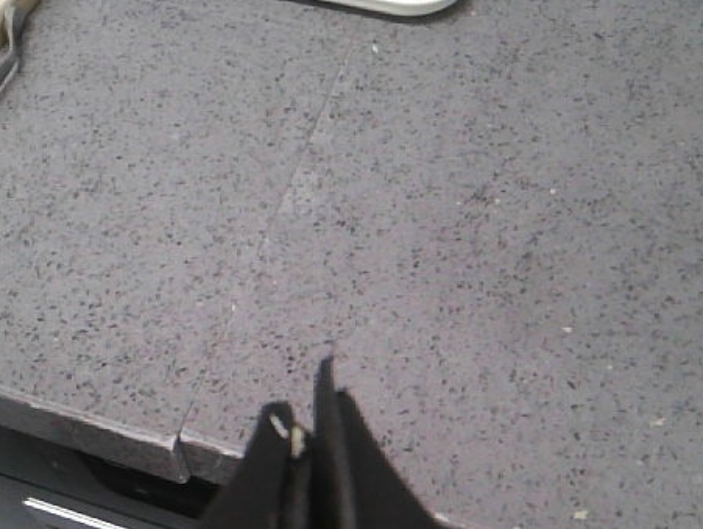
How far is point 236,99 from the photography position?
1.236 ft

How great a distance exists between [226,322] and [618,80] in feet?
0.772

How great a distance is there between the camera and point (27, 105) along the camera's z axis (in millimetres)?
369

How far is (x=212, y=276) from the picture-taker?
0.318 metres

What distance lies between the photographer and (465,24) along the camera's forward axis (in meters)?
0.417

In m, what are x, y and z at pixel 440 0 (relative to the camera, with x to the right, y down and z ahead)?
(0.046, -0.138, 0.406)

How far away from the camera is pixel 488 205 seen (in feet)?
1.137

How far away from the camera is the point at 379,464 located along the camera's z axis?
93mm

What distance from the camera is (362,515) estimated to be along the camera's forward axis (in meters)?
0.081

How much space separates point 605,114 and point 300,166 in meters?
0.152

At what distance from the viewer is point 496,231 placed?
338 millimetres

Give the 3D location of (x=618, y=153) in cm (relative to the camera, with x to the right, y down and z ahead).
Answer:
(12.3, -5.2, 36.8)

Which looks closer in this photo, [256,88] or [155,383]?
[155,383]

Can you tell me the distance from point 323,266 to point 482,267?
6.7 centimetres

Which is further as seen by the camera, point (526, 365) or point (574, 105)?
point (574, 105)

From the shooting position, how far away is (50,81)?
1.244 feet

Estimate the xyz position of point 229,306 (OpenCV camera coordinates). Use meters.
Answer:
(-0.050, 0.017, 0.310)

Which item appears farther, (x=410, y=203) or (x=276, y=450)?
(x=410, y=203)

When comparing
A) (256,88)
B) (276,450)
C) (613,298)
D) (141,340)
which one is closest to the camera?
(276,450)

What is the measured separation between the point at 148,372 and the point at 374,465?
0.707ft

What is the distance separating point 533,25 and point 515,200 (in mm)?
124

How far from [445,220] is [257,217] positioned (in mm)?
82

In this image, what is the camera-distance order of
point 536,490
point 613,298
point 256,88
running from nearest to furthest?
point 536,490
point 613,298
point 256,88
